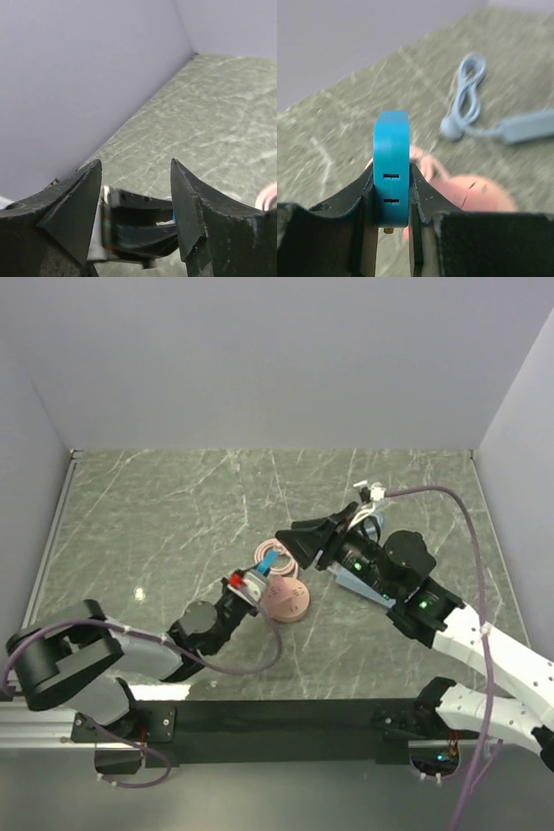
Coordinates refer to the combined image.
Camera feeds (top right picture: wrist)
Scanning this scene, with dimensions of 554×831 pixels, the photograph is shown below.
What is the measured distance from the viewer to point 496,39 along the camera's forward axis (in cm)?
55.3

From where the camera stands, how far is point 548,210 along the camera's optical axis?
25.4 centimetres

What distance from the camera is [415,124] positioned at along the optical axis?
0.398m

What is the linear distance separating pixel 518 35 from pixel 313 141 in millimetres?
517

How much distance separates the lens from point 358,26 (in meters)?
0.546

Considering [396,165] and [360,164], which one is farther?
[360,164]

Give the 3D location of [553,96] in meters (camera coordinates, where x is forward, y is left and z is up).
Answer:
(0.378, -0.226, 0.069)

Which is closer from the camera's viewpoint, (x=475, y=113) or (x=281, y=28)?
(x=475, y=113)

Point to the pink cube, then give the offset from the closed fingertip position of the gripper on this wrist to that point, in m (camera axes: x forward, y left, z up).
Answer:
[478, 196], offset (0.101, -0.081, -0.046)

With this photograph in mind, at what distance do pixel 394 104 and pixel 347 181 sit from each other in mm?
187

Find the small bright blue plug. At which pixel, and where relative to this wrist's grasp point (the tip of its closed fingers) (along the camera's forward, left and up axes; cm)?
(391,167), offset (-4.5, -0.2, 0.5)

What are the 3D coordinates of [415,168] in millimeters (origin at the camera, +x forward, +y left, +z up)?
(126, 0, -17)

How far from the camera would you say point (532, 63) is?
0.453 meters

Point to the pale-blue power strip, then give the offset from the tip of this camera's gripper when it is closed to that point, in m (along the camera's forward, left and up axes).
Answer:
(544, 122), offset (0.143, -0.176, 0.039)

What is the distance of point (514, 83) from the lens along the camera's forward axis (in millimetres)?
423

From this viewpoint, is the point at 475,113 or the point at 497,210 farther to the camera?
the point at 475,113

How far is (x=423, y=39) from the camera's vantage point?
0.643m

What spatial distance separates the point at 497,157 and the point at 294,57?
0.478m

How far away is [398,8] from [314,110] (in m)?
0.338

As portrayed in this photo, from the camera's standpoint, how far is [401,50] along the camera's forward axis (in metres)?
0.622
